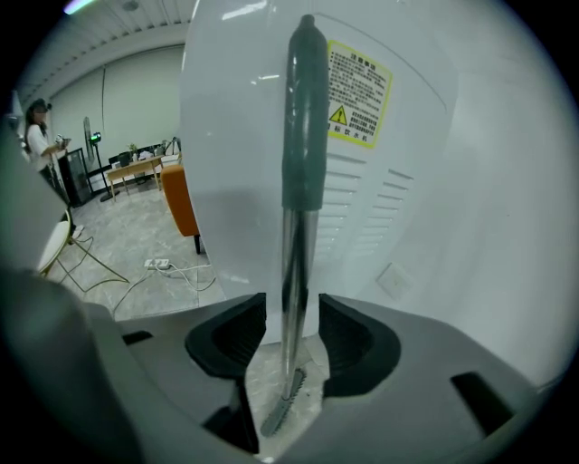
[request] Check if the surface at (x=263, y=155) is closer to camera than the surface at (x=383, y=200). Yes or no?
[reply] yes
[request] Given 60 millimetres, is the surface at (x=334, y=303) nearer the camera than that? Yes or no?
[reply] no
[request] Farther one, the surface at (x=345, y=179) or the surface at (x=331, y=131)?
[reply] the surface at (x=345, y=179)
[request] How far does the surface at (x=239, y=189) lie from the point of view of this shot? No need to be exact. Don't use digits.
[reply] ninety-nine millimetres
